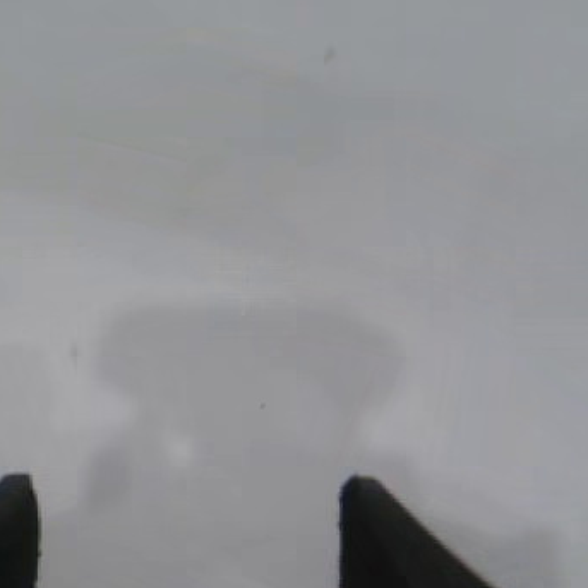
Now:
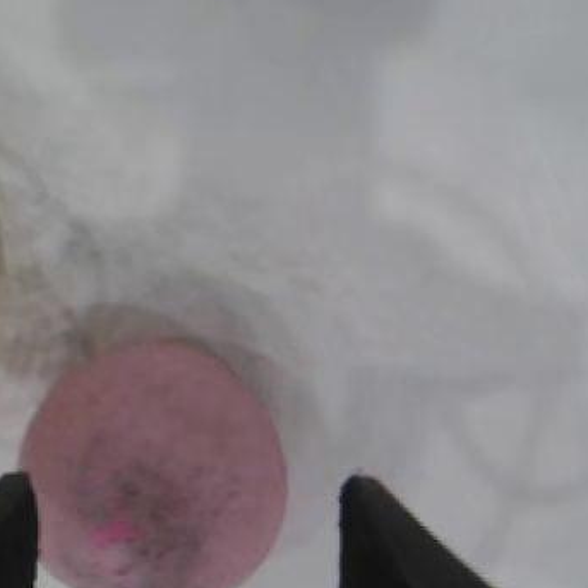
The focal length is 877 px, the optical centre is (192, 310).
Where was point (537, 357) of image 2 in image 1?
out of view
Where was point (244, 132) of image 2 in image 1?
out of view
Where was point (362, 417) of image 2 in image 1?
out of view
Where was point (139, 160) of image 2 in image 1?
out of view
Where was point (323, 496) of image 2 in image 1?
out of view
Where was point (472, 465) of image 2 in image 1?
out of view
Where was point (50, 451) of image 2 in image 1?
out of view
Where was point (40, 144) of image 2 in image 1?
out of view
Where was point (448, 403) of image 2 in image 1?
out of view
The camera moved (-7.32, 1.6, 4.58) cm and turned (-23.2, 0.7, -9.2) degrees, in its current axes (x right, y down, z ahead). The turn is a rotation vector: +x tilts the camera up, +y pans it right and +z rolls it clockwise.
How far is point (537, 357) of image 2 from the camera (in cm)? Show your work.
In image 1: out of view, so can't triangulate
Estimated depth ≈ 21.4 cm
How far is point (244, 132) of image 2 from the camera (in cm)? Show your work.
In image 1: out of view, so can't triangulate
Estimated depth ≈ 20.9 cm
